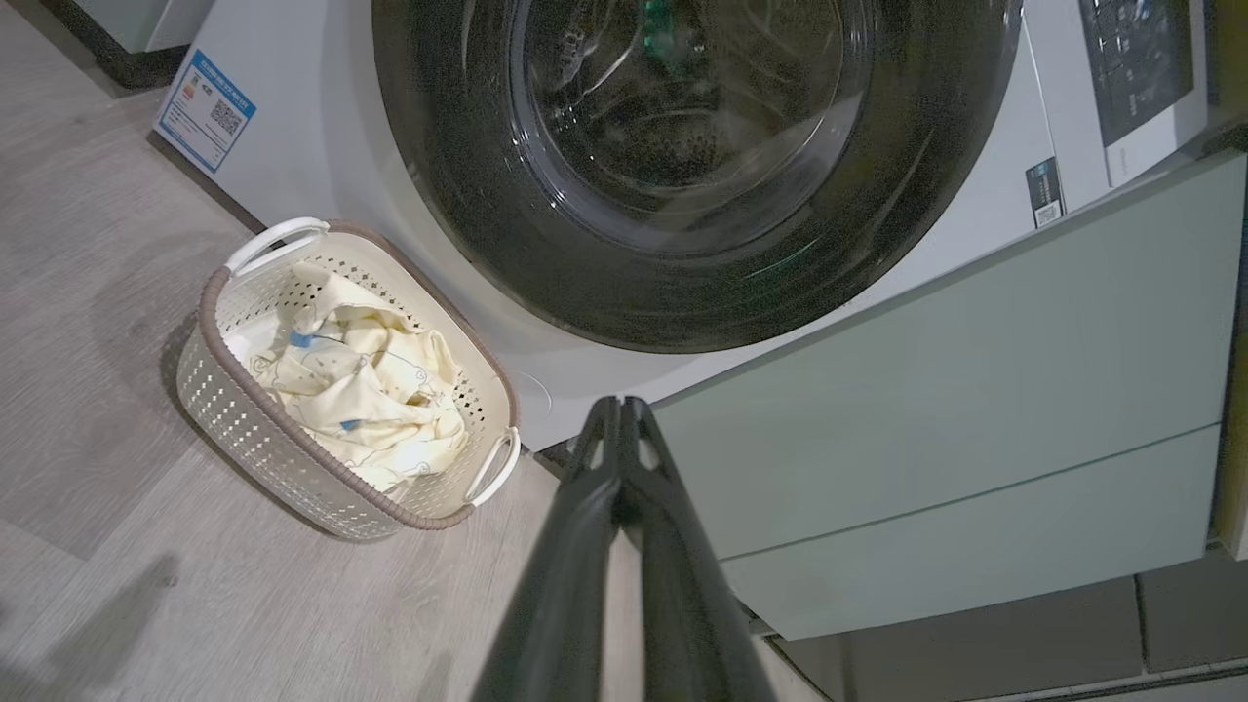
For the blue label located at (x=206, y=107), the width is 7.6 centimetres.
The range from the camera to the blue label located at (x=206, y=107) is 44.4 centimetres.
